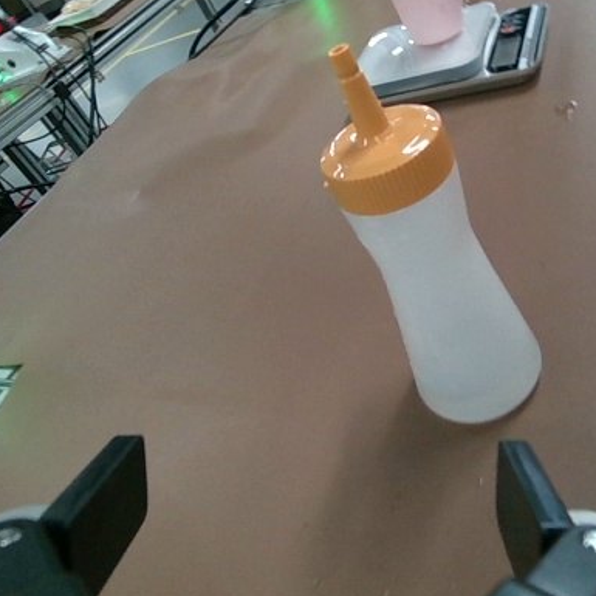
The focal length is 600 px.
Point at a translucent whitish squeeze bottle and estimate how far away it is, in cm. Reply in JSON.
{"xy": [390, 172], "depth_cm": 22.7}
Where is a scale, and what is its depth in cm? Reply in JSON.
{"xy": [497, 51], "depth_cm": 58.2}
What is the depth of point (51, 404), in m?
0.459
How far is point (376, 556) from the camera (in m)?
0.276
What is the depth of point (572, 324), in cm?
33.5
